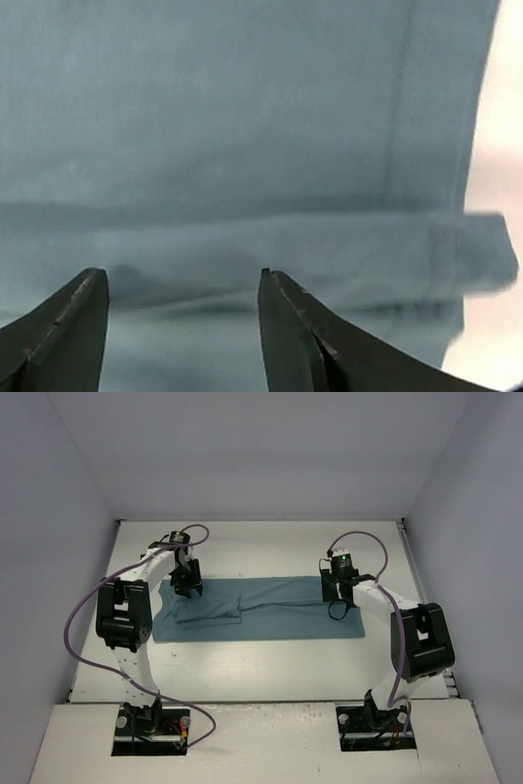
the t-shirt @ 84,45 from gripper fingertips: 3 in.
